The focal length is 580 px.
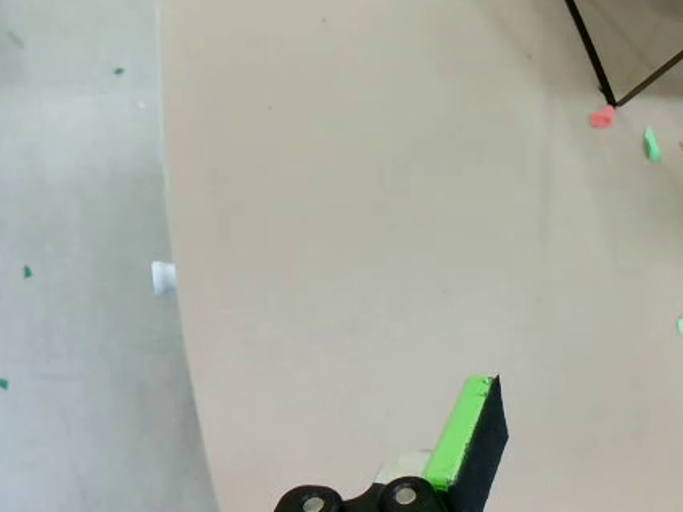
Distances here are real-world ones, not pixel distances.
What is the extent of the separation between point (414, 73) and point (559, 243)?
20.2 centimetres

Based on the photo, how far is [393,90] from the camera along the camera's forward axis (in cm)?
48.8

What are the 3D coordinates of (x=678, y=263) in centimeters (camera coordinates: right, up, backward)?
(34.2, -0.9, -52.3)

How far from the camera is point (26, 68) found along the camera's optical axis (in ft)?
3.65

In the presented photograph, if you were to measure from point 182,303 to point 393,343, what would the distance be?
0.15 metres

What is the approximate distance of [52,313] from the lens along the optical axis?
1002mm

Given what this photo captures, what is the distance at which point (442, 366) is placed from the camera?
1.387ft

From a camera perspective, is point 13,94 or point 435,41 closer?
point 435,41

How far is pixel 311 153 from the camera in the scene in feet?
1.47

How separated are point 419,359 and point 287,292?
0.356ft

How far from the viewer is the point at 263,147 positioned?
43.9 cm

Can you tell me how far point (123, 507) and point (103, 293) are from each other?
397mm

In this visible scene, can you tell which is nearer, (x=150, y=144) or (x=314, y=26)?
(x=314, y=26)

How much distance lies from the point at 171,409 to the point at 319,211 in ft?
2.43

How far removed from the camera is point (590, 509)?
412 mm

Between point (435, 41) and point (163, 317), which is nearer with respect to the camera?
point (435, 41)

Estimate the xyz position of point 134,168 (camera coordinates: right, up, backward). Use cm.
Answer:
(-43.5, 17.9, -115.6)

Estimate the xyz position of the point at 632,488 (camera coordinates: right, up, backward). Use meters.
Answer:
(0.244, -0.204, -0.428)

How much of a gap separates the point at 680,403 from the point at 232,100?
1.578ft

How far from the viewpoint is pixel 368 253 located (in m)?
0.43

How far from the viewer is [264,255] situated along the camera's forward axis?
408 mm
